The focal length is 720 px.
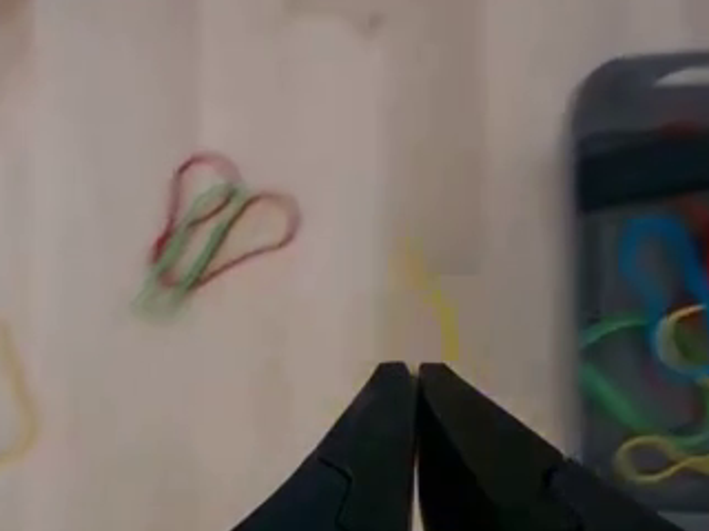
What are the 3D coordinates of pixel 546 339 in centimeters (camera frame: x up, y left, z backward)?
(-3.5, -8.8, -33.6)

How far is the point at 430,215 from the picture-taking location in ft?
1.132

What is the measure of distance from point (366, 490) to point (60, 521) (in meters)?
0.347

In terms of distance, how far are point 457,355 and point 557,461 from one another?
0.883ft

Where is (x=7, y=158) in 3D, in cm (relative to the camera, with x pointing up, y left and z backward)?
(5.7, 18.4, -37.1)

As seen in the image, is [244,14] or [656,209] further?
[244,14]

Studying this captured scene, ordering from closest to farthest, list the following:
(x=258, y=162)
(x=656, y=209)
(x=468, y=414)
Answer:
(x=468, y=414) → (x=656, y=209) → (x=258, y=162)

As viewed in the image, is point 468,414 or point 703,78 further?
point 703,78

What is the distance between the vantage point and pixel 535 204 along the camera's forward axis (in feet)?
1.115

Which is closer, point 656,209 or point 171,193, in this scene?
point 656,209

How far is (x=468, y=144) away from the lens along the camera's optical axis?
345mm

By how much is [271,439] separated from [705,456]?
19.8 cm

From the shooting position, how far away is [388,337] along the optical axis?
345 mm

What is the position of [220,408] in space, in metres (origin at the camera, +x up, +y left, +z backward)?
(-0.071, 0.067, -0.352)

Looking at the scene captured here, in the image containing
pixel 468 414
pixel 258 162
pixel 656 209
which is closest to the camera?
pixel 468 414

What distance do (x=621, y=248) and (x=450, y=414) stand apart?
0.271 metres

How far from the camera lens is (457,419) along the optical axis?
0.279 feet

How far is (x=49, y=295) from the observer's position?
14.38 inches

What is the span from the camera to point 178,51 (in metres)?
0.363

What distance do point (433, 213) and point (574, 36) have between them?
106 mm

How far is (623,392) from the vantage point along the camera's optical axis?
329mm

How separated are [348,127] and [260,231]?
0.067 meters

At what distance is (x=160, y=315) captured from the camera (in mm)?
358
